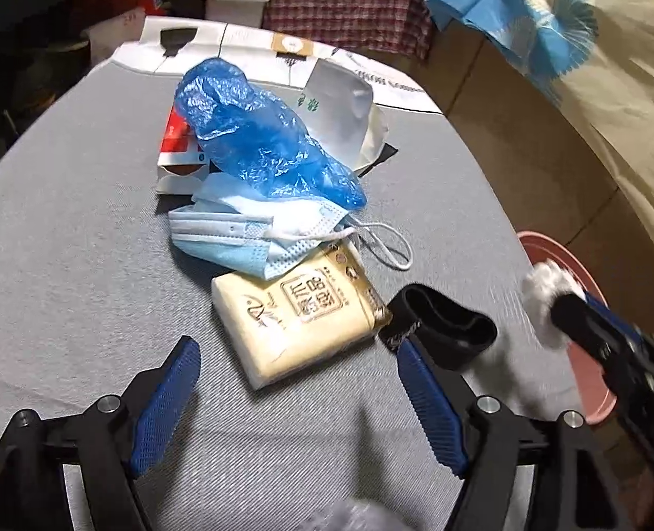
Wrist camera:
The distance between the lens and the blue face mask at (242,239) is 146 millimetres.
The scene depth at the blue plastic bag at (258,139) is 149 millimetres.
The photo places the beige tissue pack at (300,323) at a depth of 137 millimetres.
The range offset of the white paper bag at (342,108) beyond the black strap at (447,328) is 57 millimetres.
